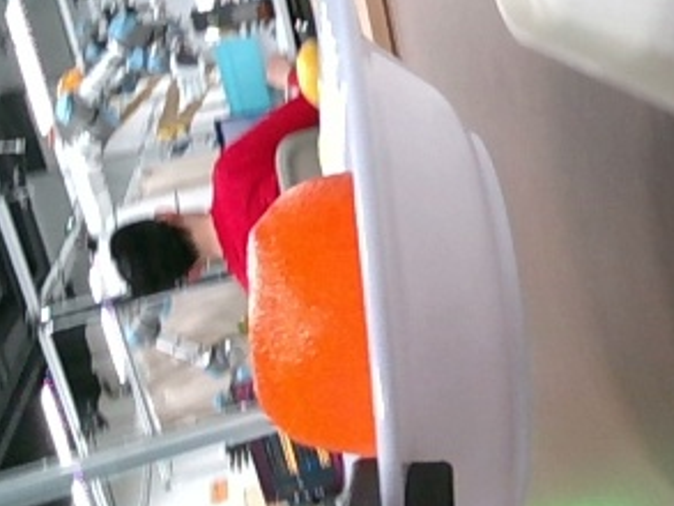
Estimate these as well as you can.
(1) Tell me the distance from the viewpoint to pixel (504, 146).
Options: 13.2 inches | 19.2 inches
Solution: 19.2 inches
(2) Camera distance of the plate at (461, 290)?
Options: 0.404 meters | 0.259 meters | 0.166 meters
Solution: 0.166 meters
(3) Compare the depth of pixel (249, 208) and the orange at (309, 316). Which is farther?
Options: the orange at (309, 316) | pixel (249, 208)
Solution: pixel (249, 208)
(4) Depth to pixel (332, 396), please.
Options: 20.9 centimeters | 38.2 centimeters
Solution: 20.9 centimeters
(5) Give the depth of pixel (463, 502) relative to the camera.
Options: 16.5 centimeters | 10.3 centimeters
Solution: 16.5 centimeters
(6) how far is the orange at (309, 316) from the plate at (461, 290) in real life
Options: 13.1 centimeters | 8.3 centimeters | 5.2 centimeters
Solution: 5.2 centimeters
